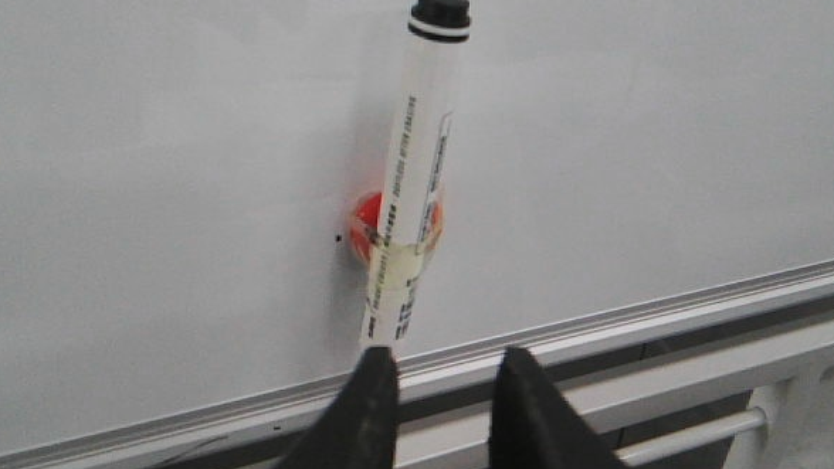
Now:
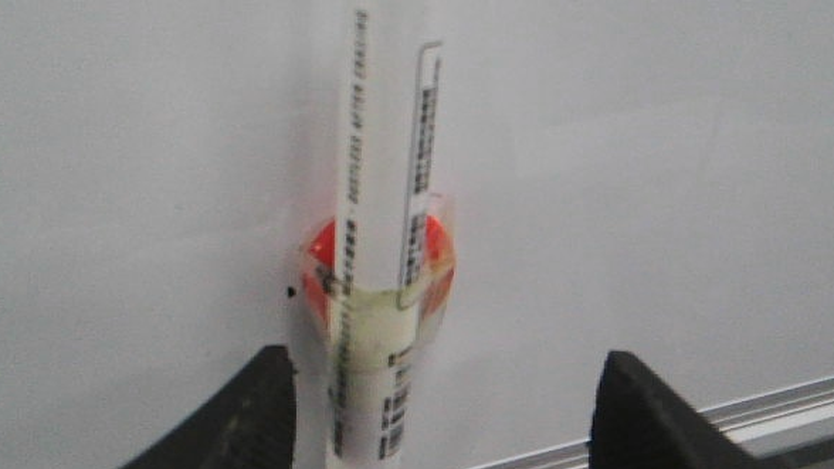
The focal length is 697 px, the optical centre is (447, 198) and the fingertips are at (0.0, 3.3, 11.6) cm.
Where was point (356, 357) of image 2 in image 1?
[388, 281]
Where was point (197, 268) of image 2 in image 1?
[287, 224]
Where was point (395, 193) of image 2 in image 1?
[420, 192]
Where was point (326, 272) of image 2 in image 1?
[372, 231]
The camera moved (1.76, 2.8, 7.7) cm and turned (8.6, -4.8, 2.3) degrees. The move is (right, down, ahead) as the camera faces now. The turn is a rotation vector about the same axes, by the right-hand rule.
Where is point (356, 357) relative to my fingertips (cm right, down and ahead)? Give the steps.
Same point in image 1: (388, 281)
Lens distortion: small
With the camera's turn undone = (388, 281) rotated by (-8.6, 4.8, -2.3) degrees = (451, 391)
Shift in x = 451 − 356 = 95 px
Pixels from centre = 451 − 447 = 4 px
Depth = (focal length × move right − pixels from centre × move ahead) / shift = (697 × 1.76 − 4 × 7.7) / 95 = (1226.72 − 30.8) / 95 = 1195.92 / 95 = 12.6 cm
Right of the camera = (x − centre x) × depth / focal length = (356 − 447) × 12.6 / 697 = -1.6 cm
Down from the camera = (y − centre y) × depth / focal length = (357 − 198) × 12.6 / 697 = 2.9 cm
Offset = (right, down, depth) − fingertips = (-1.6, 2.9, 12.6) − (0.0, 3.3, 11.6) = (-1.6, -0.4, 1.0) cm
Between the fingers? maybe
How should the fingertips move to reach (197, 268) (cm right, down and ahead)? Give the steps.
Same point in image 1: (287, 224)
Lens distortion: small
With the camera's turn undone = (287, 224) rotated by (-8.6, 4.8, -2.3) degrees = (349, 334)
Shift in x = 349 − 197 = 152 px
Pixels from centre = 349 − 447 = -98 px
Depth = (focal length × move right − pixels from centre × move ahead) / shift = (697 × 1.76 − (-98) × 7.7) / 152 = (1226.72 − (-754.6)) / 152 = 1981.32 / 152 = 13.0 cm
Right of the camera = (x − centre x) × depth / focal length = (197 − 447) × 13.0 / 697 = -4.7 cm
Down from the camera = (y − centre y) × depth / focal length = (268 − 198) × 13.0 / 697 = 1.3 cm
Offset = (right, down, depth) − fingertips = (-4.7, 1.3, 13.0) − (0.0, 3.3, 11.6) = (-4.7, -2.0, 1.4) cm
Between the fingers? no
